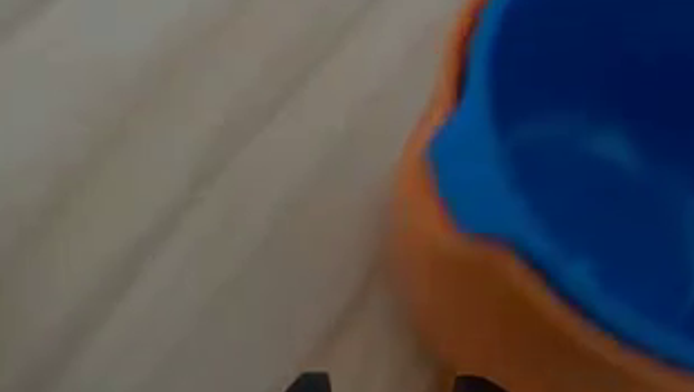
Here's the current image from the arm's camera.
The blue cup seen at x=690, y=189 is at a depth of 15.0 cm.
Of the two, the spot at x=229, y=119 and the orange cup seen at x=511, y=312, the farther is the spot at x=229, y=119.
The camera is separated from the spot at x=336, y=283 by 15.2 cm.
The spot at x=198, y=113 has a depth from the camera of 16.3 cm.
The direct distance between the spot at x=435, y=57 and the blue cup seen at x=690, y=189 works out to 6.9 cm.
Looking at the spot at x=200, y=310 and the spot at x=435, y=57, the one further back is the spot at x=435, y=57.
